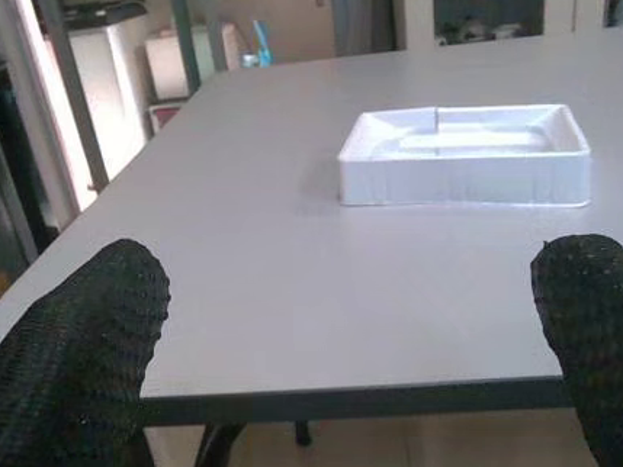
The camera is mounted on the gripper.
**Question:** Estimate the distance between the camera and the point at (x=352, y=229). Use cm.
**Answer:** Approximately 36.4 cm

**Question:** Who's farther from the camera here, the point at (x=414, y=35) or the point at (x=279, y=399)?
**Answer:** The point at (x=414, y=35)

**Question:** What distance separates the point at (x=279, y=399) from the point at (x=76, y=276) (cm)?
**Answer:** Approximately 17.7 cm

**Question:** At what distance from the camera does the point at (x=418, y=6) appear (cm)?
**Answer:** Approximately 124.2 cm

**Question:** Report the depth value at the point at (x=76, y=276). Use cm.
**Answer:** Approximately 8.4 cm

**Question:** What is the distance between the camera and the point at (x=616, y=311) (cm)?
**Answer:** Approximately 8.0 cm

